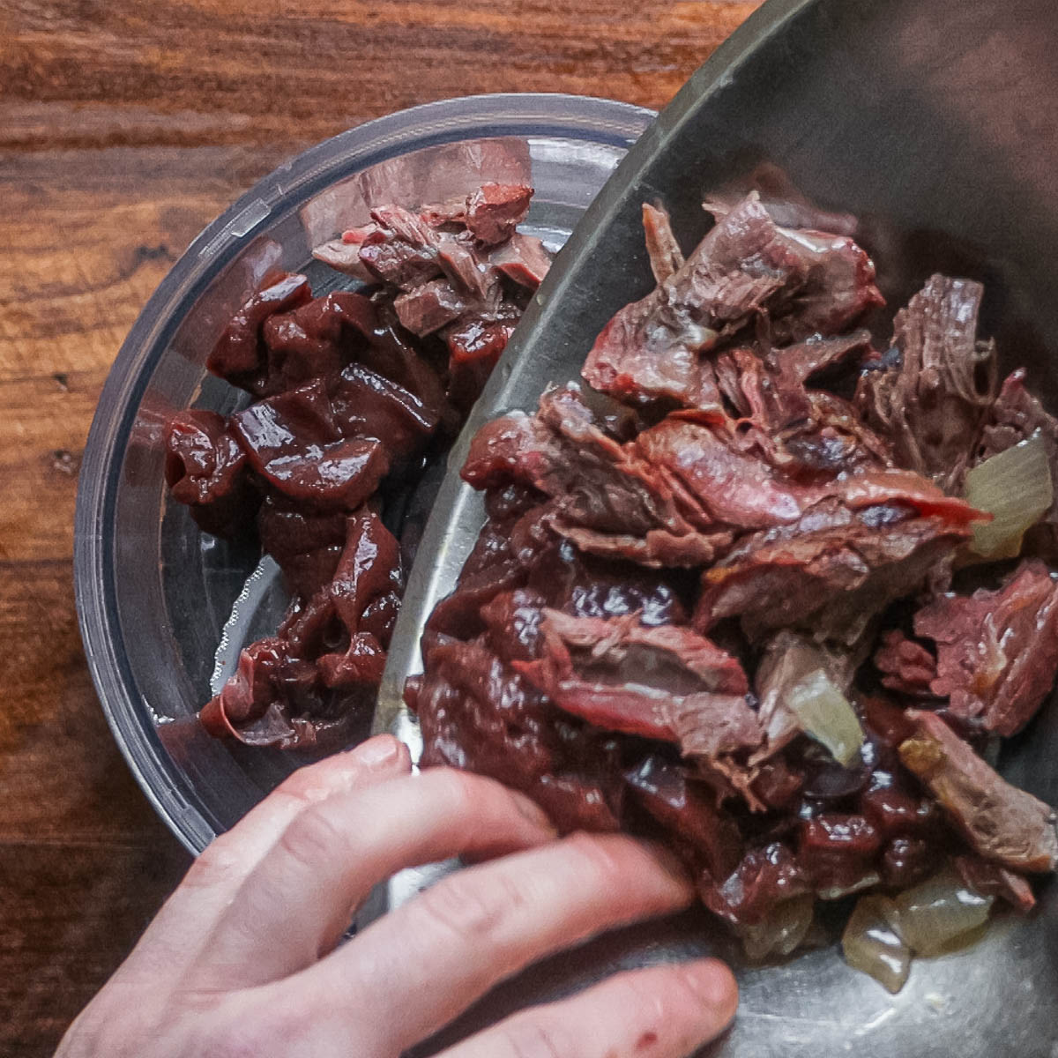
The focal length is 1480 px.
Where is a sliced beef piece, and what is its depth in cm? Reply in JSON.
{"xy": [825, 570], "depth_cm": 25.6}
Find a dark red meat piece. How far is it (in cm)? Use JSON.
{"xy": [726, 302], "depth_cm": 28.2}
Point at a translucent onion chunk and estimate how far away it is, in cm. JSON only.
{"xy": [1009, 496], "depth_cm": 27.2}
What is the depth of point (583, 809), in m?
0.267
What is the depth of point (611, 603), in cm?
26.9
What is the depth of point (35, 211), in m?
0.404
